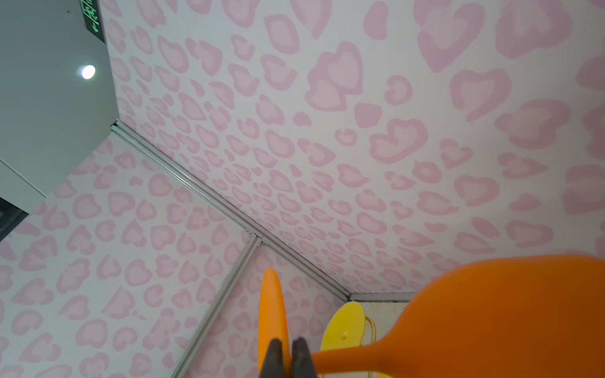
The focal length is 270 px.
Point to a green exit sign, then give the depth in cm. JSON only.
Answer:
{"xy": [89, 14], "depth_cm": 161.5}

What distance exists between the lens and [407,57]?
13.52 inches

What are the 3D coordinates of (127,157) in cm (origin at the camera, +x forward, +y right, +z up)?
(81.0, -55.3, 9.2)

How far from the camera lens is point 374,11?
1.064ft

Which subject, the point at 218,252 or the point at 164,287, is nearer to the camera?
the point at 164,287

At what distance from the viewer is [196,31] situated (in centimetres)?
46.0

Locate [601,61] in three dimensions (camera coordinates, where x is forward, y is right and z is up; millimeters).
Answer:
(270, 272, 109)

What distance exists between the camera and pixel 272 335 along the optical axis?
103mm

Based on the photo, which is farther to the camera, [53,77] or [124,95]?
[53,77]

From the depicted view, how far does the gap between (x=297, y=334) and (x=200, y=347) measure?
316mm

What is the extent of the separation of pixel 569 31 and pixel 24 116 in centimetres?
266.1

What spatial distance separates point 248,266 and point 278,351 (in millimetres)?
841

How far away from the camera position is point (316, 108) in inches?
18.13

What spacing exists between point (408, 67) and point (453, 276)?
0.946 ft

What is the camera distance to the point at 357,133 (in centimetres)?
45.8

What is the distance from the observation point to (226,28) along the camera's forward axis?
42.9 cm

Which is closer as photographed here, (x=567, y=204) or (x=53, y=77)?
(x=567, y=204)

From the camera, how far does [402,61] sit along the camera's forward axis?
0.348 meters

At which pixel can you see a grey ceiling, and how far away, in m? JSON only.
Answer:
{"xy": [7, 65], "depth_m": 1.492}

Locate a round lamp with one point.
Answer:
(89,72)
